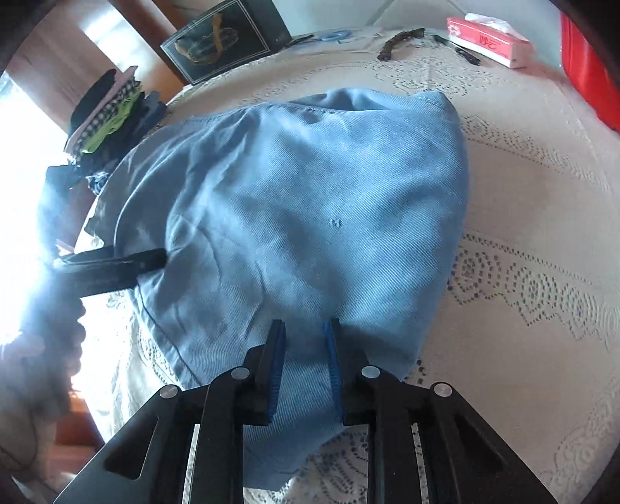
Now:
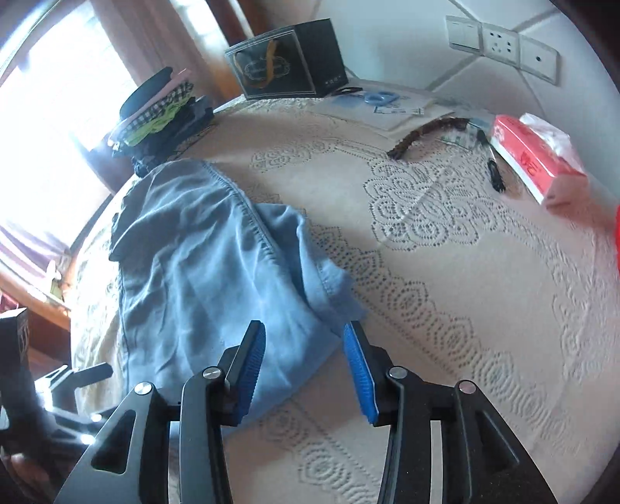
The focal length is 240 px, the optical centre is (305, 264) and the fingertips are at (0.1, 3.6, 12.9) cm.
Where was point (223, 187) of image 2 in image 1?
[233, 113]
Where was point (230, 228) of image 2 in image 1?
[270, 127]
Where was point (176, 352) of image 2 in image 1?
[266, 289]
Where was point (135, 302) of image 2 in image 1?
[160, 277]
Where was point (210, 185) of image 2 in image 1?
[214, 121]
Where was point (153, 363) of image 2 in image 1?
[228, 329]
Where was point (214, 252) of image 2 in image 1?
[260, 154]
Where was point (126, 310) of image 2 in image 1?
[148, 295]
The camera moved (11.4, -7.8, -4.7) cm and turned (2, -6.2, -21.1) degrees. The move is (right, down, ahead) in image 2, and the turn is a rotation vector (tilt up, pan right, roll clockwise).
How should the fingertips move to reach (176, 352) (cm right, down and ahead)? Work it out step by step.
In image 1: (266, 289)
Lens distortion: too large to triangulate
Depth by eye ≈ 19.4 cm
Right of the camera ≈ -12.3 cm
Down from the camera ≈ 8.4 cm
Offset = (right, down, depth) - fingertips = (-12.3, 8.4, 19.4) - (0.1, 3.6, 12.9) = (-12.4, 4.8, 6.5) cm
Would the fingertips close on that exact spot? no
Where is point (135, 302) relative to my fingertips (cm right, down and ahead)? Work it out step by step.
In image 1: (160, 277)
Lens distortion: too large to triangulate
Depth by eye ≈ 24.0 cm
Right of the camera ≈ -21.1 cm
Down from the camera ≈ 4.8 cm
Offset = (right, down, depth) - fingertips = (-21.1, 4.8, 24.0) - (0.1, 3.6, 12.9) = (-21.2, 1.2, 11.1) cm
Would the fingertips close on that exact spot? no
